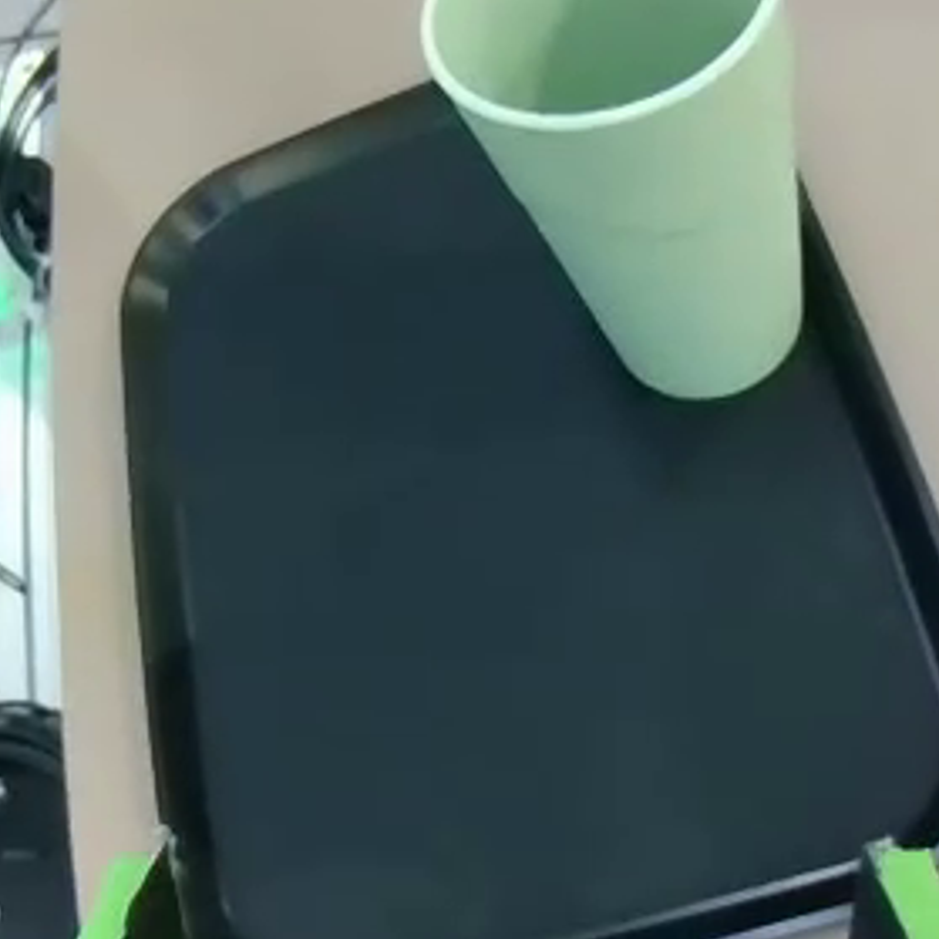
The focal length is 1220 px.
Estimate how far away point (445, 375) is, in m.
0.429
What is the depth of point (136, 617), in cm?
43.2
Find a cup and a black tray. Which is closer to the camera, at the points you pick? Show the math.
Cup: at (607, 45), depth ≈ 32.5 cm
Black tray: at (557, 668), depth ≈ 37.8 cm
Comparison: 32.5 < 37.8
Closer to the camera: cup
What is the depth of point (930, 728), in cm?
33.5
